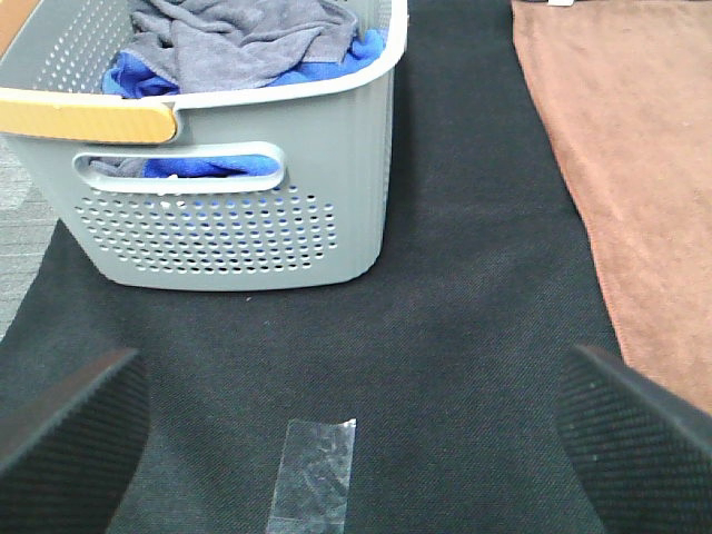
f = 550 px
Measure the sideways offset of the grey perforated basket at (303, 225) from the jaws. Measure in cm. Left 3.0 centimeters.
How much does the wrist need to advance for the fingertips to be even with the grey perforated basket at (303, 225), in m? Approximately 0.244 meters.
